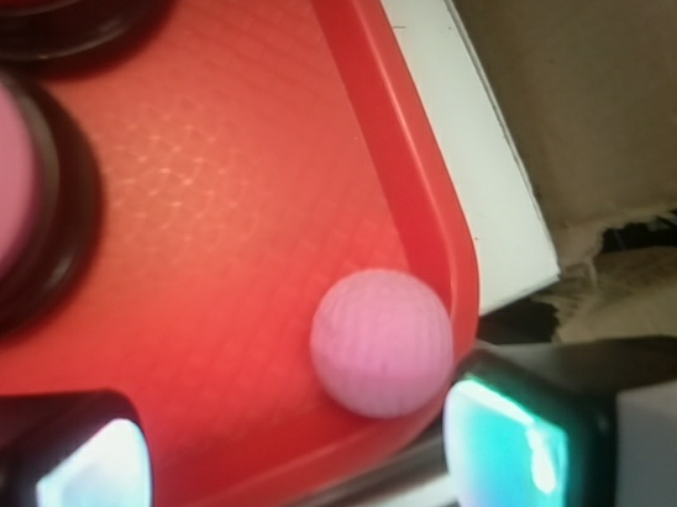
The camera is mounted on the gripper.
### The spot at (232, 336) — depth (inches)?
Its depth is about 5.0 inches.

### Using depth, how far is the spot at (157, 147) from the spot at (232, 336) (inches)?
I'd say 2.6 inches.

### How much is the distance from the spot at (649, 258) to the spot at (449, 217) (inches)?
It comes to 4.3 inches.

